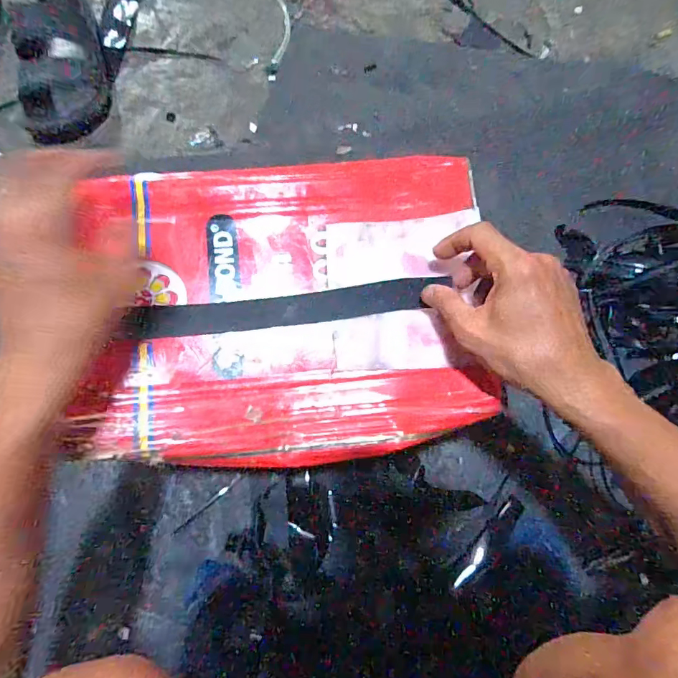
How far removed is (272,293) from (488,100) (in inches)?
20.84

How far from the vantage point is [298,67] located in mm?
701

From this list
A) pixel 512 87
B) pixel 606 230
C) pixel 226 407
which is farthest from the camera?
pixel 512 87

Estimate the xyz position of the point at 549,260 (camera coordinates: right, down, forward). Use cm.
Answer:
(14.0, -5.2, 28.8)

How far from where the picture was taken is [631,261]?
564 millimetres

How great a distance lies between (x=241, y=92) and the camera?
69.2 centimetres

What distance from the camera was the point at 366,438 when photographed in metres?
0.367

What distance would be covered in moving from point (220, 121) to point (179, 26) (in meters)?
0.203

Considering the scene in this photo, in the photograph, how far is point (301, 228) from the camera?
0.390m

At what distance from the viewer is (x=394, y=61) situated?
0.700m

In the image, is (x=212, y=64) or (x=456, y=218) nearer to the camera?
(x=456, y=218)

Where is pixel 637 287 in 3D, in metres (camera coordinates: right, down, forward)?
(0.389, -0.067, 0.563)

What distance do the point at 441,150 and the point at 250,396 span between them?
487mm

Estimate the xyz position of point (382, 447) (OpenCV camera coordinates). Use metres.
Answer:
(0.036, 0.090, 0.366)

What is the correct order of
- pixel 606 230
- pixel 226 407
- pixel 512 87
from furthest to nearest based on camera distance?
1. pixel 512 87
2. pixel 606 230
3. pixel 226 407

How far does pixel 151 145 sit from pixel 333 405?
509mm

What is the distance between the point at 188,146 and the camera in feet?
2.106

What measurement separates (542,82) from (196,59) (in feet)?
1.816

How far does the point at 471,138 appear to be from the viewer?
0.653m

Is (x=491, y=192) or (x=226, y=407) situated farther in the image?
(x=491, y=192)

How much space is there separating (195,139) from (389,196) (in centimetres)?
40.4

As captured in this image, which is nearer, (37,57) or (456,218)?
(456,218)

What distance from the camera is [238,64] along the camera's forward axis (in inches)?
27.75
